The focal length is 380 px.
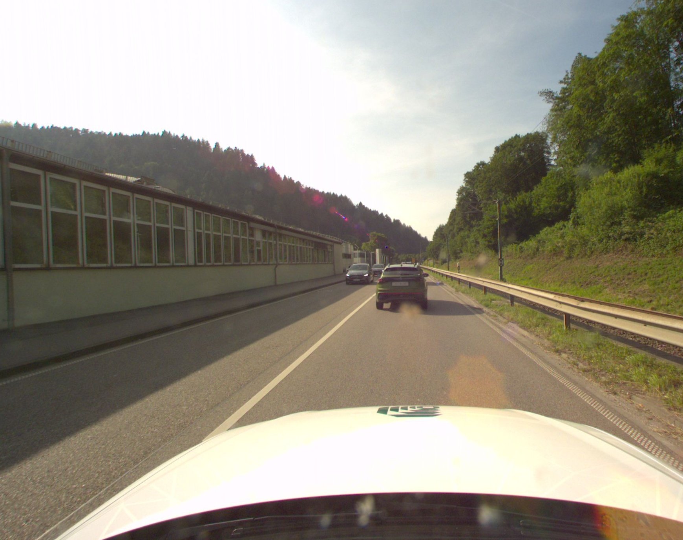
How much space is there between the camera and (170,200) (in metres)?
16.0

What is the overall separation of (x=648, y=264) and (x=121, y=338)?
2274 cm

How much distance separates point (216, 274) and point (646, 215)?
26378 mm

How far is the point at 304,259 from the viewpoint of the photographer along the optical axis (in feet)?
113

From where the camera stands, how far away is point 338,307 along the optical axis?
45.2ft

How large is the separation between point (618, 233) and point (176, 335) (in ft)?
85.7

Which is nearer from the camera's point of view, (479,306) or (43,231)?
(43,231)

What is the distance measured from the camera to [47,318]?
35.8ft

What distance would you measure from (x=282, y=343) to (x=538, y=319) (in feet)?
18.1

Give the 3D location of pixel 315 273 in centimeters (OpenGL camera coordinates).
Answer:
(-216, -29, -3788)

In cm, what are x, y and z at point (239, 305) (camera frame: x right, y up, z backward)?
(-341, -122, -1417)

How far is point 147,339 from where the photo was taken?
8.93 m

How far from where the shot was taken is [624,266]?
19.4 metres

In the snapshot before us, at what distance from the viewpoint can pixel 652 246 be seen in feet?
64.2

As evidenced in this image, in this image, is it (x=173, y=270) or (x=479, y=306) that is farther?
(x=173, y=270)

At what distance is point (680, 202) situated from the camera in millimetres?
22174

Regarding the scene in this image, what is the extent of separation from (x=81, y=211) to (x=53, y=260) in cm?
165

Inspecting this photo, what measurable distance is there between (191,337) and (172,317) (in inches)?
119

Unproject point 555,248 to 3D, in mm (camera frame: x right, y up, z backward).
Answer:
(21029, 2113, -34270)

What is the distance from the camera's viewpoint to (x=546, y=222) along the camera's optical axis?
53776 mm

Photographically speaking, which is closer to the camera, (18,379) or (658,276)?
(18,379)

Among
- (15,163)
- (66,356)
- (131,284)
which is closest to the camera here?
(66,356)

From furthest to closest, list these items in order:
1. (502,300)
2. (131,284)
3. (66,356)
(131,284)
(502,300)
(66,356)
